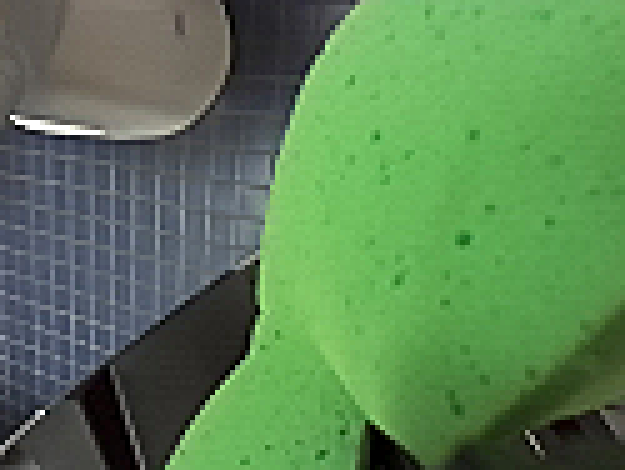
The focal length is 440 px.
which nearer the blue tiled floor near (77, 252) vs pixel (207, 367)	pixel (207, 367)
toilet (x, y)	(127, 62)
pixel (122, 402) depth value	20.3 inches
